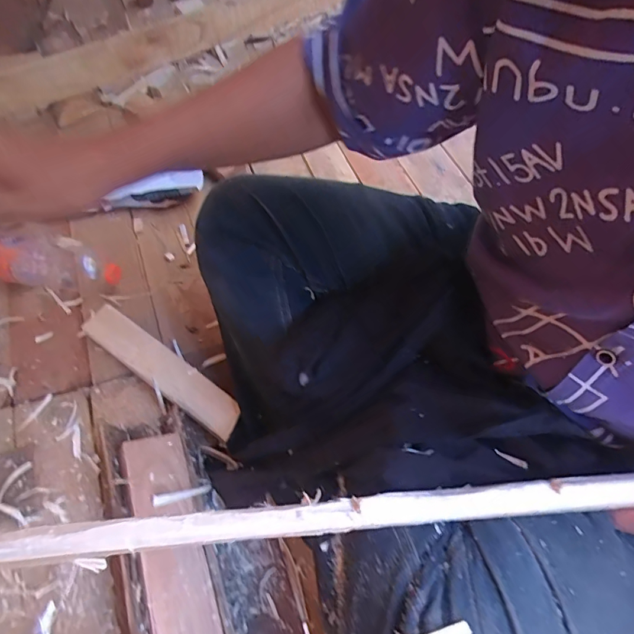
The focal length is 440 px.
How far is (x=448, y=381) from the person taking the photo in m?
0.37

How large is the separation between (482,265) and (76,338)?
527mm

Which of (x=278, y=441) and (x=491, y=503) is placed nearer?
(x=491, y=503)

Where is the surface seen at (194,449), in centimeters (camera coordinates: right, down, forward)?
(-14.6, 15.8, 52.5)

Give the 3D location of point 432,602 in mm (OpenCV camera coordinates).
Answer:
(73, 181, 279)

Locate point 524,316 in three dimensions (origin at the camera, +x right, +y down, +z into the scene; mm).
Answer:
(169, -1, 360)

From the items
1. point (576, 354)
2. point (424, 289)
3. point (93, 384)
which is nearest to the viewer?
point (576, 354)

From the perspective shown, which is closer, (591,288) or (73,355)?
(591,288)

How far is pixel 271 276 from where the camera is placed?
1.430 feet

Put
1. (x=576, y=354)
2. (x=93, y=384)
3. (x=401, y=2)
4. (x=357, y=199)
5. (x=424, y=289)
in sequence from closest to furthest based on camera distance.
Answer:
1. (x=401, y=2)
2. (x=576, y=354)
3. (x=424, y=289)
4. (x=357, y=199)
5. (x=93, y=384)

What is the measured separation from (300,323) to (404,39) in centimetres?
24.8

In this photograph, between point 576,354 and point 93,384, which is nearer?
point 576,354

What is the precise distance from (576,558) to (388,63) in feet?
1.18

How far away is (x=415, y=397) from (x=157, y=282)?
0.43 m

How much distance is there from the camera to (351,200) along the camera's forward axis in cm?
49.4

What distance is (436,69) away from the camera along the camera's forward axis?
0.875 ft

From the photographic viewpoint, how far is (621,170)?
223 mm

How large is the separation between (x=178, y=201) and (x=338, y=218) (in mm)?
355

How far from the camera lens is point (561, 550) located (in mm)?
304

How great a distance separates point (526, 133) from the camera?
254 millimetres

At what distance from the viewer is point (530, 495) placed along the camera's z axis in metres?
0.30

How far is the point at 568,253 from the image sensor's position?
29.8 cm

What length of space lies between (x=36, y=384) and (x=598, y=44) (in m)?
0.64
